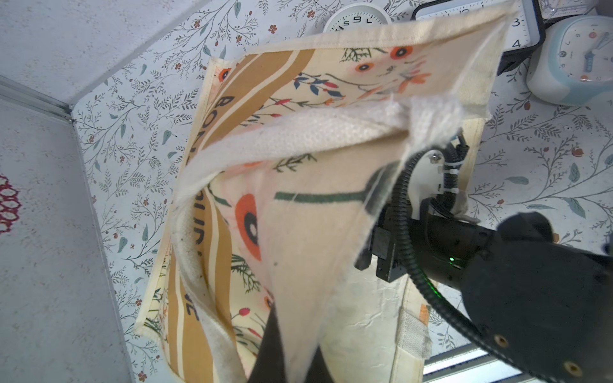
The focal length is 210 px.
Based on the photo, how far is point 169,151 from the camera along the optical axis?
1.431 feet

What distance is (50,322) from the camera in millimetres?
381

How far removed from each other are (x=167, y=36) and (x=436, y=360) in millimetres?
733

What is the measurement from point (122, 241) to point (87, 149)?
22.9cm

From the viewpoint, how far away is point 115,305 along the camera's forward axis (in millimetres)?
466

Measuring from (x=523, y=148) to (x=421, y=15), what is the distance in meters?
0.232

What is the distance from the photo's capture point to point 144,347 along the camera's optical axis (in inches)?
16.01

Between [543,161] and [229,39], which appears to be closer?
[543,161]

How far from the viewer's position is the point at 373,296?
0.305 metres

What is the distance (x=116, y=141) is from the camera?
1.555 feet

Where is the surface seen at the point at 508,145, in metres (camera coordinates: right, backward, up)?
(0.301, -0.297, 0.058)

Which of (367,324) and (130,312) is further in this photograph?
(130,312)

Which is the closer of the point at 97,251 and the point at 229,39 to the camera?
the point at 229,39

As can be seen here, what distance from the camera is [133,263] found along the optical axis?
0.431 m

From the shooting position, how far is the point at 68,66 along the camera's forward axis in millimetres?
462

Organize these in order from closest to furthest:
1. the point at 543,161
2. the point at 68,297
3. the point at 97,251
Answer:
the point at 543,161 < the point at 68,297 < the point at 97,251

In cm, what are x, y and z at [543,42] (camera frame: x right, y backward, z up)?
(33.3, -28.4, 18.2)

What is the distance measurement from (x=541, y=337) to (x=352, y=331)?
0.235m

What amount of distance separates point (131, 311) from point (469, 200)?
0.613 metres

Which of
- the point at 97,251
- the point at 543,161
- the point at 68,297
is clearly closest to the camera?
the point at 543,161

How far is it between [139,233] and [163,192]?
0.092 meters

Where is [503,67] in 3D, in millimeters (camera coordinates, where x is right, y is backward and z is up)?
(296, -300, 159)

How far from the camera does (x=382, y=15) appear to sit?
1.112ft
